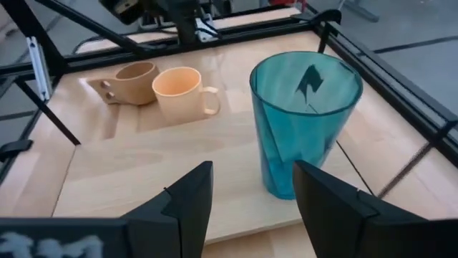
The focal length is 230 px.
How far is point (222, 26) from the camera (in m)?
0.728
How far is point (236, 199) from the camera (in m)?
0.291
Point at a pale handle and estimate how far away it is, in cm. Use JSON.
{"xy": [209, 89], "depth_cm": 39.8}
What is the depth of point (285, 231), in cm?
30.0
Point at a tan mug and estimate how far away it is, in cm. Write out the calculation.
Location: (188, 92)
Edges: (158, 103), (206, 86)
Apparent size = sqrt((206 - 158)^2 + (103 - 86)^2) = 51 px
True size ≈ 8.6 cm
Distance from the camera = focal length * true size / apparent size = 230 * 8.6 / 51 = 38.8 cm
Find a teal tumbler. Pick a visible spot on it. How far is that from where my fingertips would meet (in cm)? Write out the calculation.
Where the fingertips would meet: pixel (253, 169), depth ≈ 10.9 cm
Teal tumbler: pixel (305, 84), depth ≈ 23.2 cm
Forward = object depth - fingertip depth = 23.2 - 10.9 = 12.3 cm
Right of the fingertips ≈ 6.5 cm
Down from the fingertips ≈ -6.3 cm
Total distance = sqrt(forward^2 + right^2 + down^2) = sqrt(12.3^2 + 6.5^2 + (-6.3)^2) = 15.3 cm
